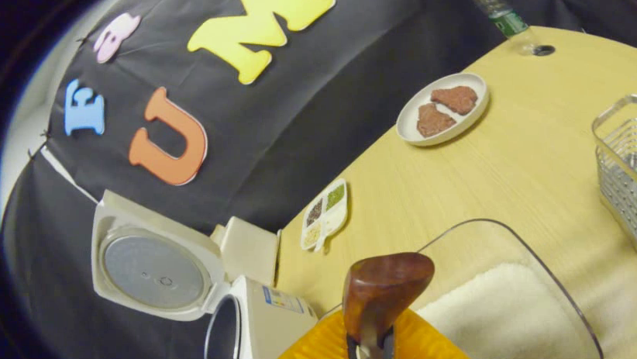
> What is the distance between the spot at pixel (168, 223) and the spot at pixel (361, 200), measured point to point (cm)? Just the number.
36.1
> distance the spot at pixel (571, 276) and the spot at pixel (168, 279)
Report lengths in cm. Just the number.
52.8
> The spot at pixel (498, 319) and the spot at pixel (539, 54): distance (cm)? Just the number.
53.0
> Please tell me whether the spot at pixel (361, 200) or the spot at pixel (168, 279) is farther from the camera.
spot at pixel (361, 200)
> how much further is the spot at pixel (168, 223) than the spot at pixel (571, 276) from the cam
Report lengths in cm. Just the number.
17.9
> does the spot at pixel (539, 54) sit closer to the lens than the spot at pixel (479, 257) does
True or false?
False
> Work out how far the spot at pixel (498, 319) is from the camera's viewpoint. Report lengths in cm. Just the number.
15.0
